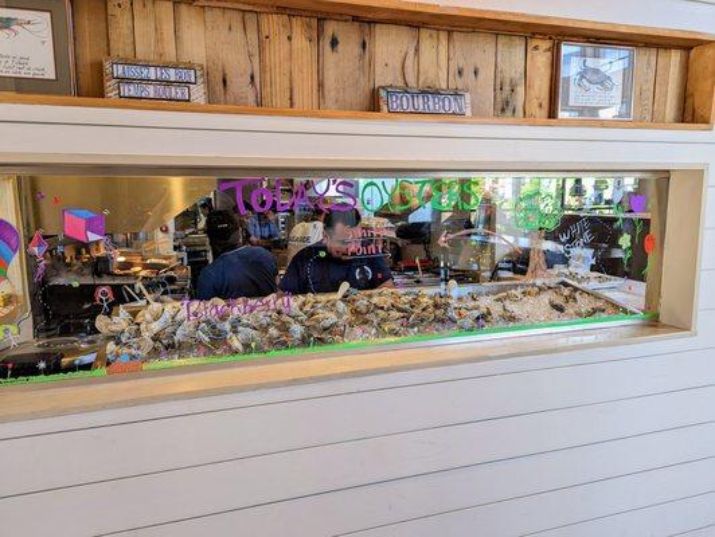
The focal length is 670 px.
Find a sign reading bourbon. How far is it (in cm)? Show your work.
Pixel: (424, 101)
Edge pixels: (378, 98), (471, 104)
Size in pixels = √((471 - 378)² + (104 - 98)²) = 93 px
Physical size ≈ 34.1 cm
Distance = focal length · physical size / size in pixels = 670 · 34.1 / 93 = 245.7 cm
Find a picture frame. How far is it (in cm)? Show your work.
Pixel: (594, 81)
Edge pixels: (557, 74), (633, 89)
Size in pixels = √((633 - 557)² + (89 - 74)²) = 77 px
Physical size ≈ 31.3 cm
Distance = focal length · physical size / size in pixels = 670 · 31.3 / 77 = 272.4 cm
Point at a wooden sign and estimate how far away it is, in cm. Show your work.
Pixel: (153, 81)
Edge pixels: (105, 77), (204, 85)
Size in pixels = √((204 - 105)² + (85 - 77)²) = 99 px
Physical size ≈ 32.1 cm
Distance = focal length · physical size / size in pixels = 670 · 32.1 / 99 = 217.2 cm
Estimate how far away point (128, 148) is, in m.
2.092
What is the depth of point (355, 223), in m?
2.524
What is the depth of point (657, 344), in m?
2.806
